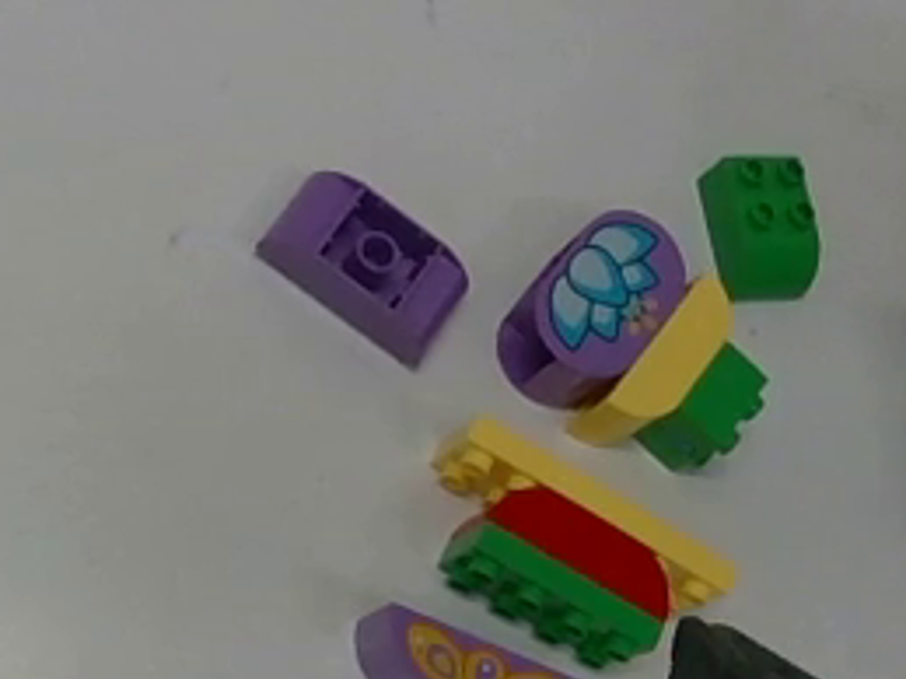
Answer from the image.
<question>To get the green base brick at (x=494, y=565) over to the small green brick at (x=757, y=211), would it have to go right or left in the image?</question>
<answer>right</answer>
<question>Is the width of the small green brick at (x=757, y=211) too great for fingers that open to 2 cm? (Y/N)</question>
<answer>Y.</answer>
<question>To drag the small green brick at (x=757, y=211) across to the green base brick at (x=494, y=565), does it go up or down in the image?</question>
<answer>down</answer>
